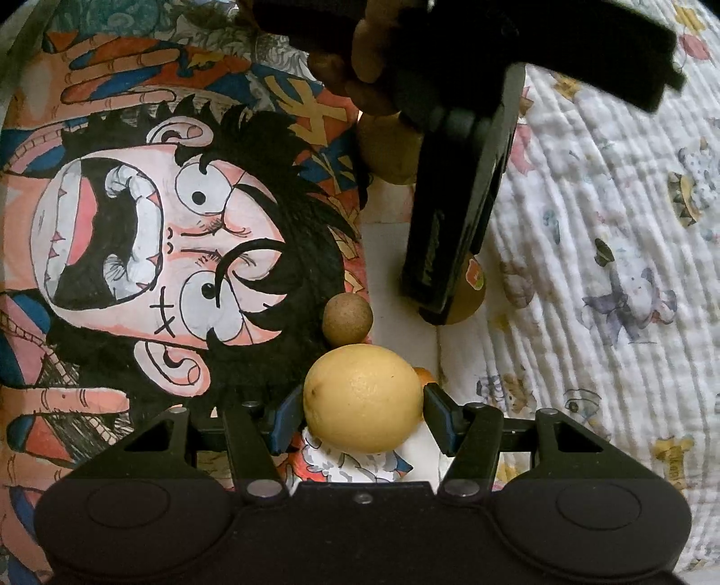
Q1. Find the depth of the spot at pixel x=375, y=235.
(a) 228 mm
(b) 121 mm
(c) 64 mm
A1. a

Q2. Find the depth of the spot at pixel x=570, y=343.
(a) 202 mm
(b) 336 mm
A2. a

Q3. Find the depth of the spot at pixel x=353, y=510.
(a) 50 mm
(b) 25 mm
A3. a

Q4. Find the depth of the spot at pixel x=331, y=299.
(a) 101 mm
(b) 181 mm
A4. b

Q5. Find the depth of the spot at pixel x=107, y=284.
(a) 542 mm
(b) 184 mm
(c) 107 mm
(d) 316 mm
A5. c

Q6. Find the depth of the spot at pixel x=610, y=248.
(a) 175 mm
(b) 285 mm
A6. a

